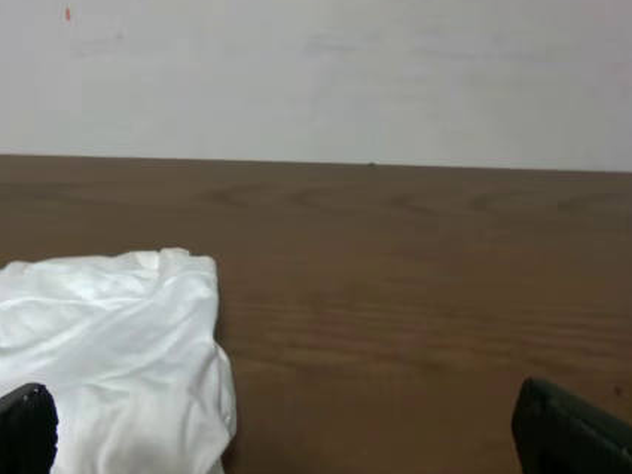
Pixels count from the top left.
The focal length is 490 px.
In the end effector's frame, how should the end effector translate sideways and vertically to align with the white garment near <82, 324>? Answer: Go 11.2 cm left and 9.8 cm down.
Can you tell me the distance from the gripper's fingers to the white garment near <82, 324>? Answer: 21.7 cm away.
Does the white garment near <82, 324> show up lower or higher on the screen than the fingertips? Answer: In the photo, the white garment near <82, 324> appears higher than the fingertips.
